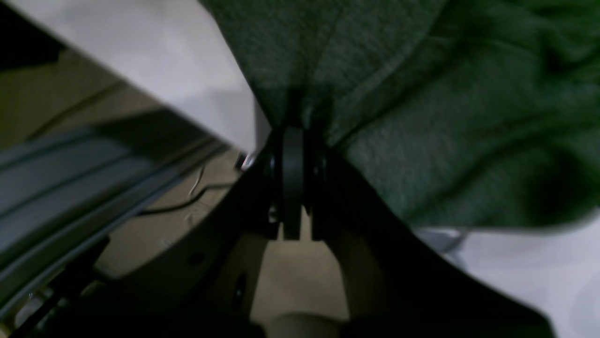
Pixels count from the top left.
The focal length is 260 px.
Q: From the camera's point of view, is pixel 180,96 or pixel 590,85 farther away?
A: pixel 180,96
Q: What is the depth value of pixel 587,32? No need to be exact.
A: 10 centimetres
Q: Let me know the depth of pixel 452,182. No need to be exact.
A: 12 centimetres
Q: how far away is pixel 577,40 from the camera in this shot
No need to be exact.
A: 10 centimetres
Q: Let me know the depth of pixel 495,72. No need to be exact.
A: 10 centimetres
Q: What distance is pixel 335,81 from the camera at? No need to be exact.
A: 11 centimetres
